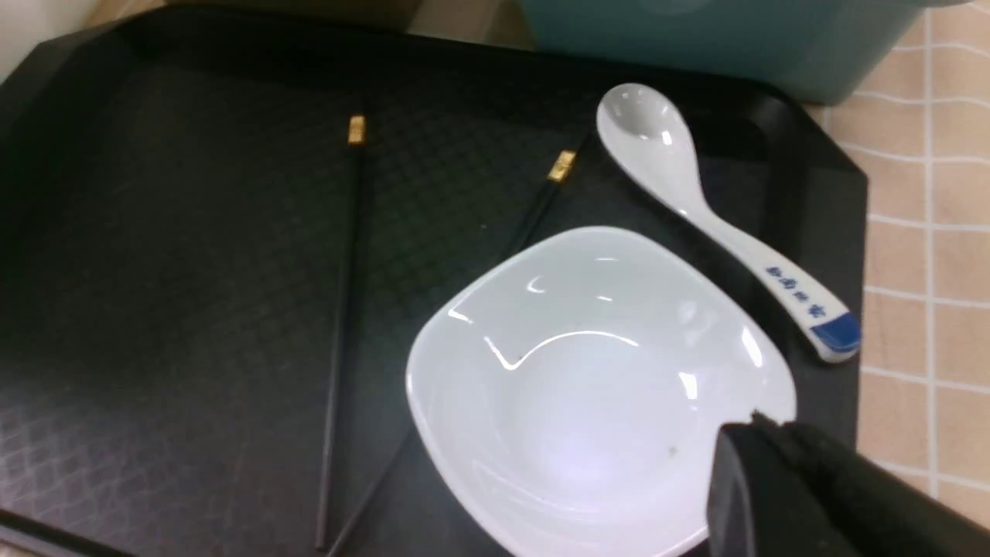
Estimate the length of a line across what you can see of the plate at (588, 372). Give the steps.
True size ≈ 12.4 cm
Edge pixels: (478, 522), (709, 281)
Size in pixels = √((709 − 478)² + (522 − 281)²) = 334 px
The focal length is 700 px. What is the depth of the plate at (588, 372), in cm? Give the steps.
Depth = focal length × true size ÷ size in pixels = 700 × 12.4 ÷ 334 = 26.0 cm
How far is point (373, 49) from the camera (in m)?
0.385
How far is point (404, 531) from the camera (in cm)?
26.1
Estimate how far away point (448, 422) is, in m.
0.253
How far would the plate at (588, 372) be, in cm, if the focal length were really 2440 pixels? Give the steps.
Depth = focal length × true size ÷ size in pixels = 2440 × 12.4 ÷ 334 = 90.6 cm
